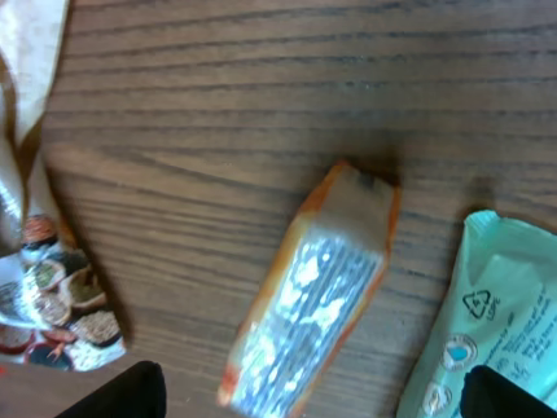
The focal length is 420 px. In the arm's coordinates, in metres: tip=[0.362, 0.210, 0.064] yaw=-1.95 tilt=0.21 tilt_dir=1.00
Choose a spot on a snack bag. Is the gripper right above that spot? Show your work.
Snack bag: at (323, 280)
Where the gripper would land: (332, 334)
Gap right in the picture ≈ -0.002 m
Gap up in the picture ≈ 0.018 m
Picture right, in the arm's axes = (cos(yaw), sin(yaw)) = (cos(-1.95), sin(-1.95)) = (-0.370, -0.929)
Picture up, in the arm's axes = (-sin(yaw), cos(yaw)) = (0.929, -0.370)
Move = gap right × picture right + gap up × picture up = -0.002 × (-0.370, -0.929) + 0.018 × (0.929, -0.370) = (0.017, -0.005) m
Target = tip + move = (0.362, 0.210) + (0.017, -0.005) = (0.379, 0.205) m
Distance to move = √(0.017² + (-0.005)²) = 0.018 m
Lined up (within 0.02 m)? 0.018 < 0.02, so yes
